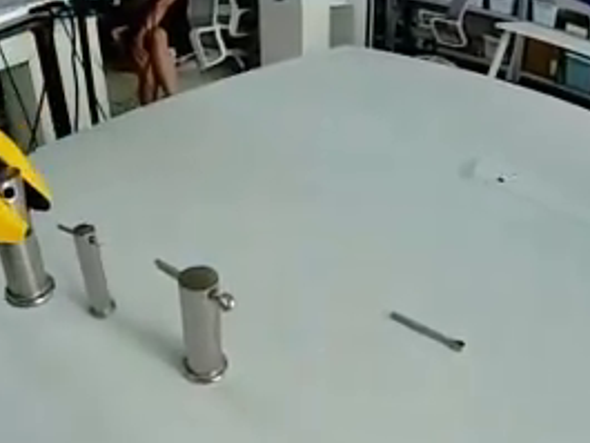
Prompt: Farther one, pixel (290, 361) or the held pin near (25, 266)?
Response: Pixel (290, 361).

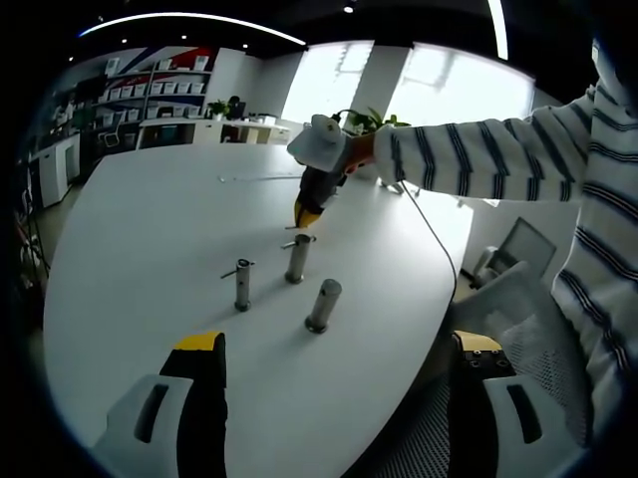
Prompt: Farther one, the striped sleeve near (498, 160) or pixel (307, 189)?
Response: Pixel (307, 189).

